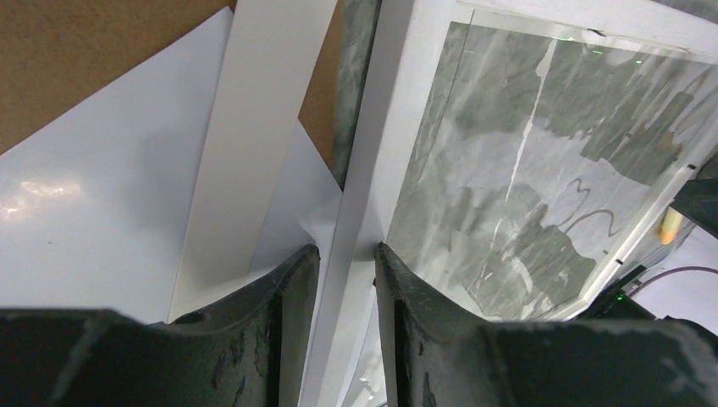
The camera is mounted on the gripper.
What's the camera's distance to the brown board at (76,59)? ~0.078 m
Determine whether the white card strip at (254,127) is positioned at a distance of less than 0.04 m from the camera. True or false? false
The surface at (502,123) closer than the surface at (405,312)? True or false? false
Is distance camera to the surface at (295,338) smaller than 0.2 m? True or false? true
Now find how far the brown board at (76,59) is from the surface at (544,240). ~0.310 m
